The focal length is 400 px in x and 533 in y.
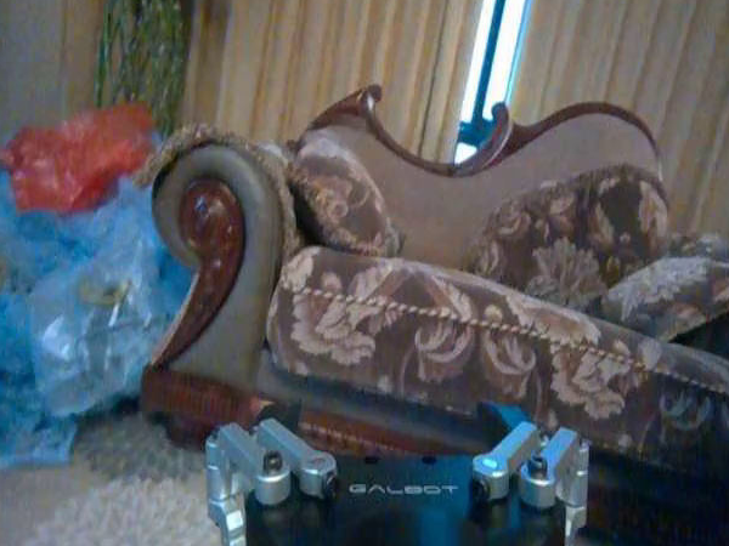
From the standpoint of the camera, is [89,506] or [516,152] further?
[516,152]

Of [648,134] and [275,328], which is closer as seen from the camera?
[275,328]

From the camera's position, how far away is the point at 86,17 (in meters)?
2.117

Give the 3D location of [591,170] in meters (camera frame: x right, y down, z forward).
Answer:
(0.923, -0.314, 1.588)

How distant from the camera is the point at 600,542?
1055mm

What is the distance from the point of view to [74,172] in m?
1.160

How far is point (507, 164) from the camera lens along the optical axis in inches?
71.07

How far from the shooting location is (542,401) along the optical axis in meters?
0.898

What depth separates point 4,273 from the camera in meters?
1.025

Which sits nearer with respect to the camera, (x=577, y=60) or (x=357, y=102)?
(x=357, y=102)

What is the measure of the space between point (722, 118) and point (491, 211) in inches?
69.19

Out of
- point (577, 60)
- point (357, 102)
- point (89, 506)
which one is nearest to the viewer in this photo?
point (89, 506)

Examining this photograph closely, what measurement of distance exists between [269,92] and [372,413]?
1.778 m

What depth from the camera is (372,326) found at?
89.2cm

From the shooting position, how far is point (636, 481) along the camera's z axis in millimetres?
997

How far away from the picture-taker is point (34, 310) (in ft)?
3.009

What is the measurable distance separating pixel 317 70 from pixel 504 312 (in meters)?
1.760

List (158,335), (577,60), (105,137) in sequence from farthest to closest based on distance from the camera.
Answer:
(577,60), (105,137), (158,335)

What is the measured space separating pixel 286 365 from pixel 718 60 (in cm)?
284.9

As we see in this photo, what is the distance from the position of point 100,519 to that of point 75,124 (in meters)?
0.986

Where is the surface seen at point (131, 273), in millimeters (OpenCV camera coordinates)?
(-605, 1, 1034)

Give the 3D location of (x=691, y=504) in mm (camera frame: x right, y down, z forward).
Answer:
(862, 457, 1011)

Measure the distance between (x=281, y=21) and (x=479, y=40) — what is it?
112.1 cm
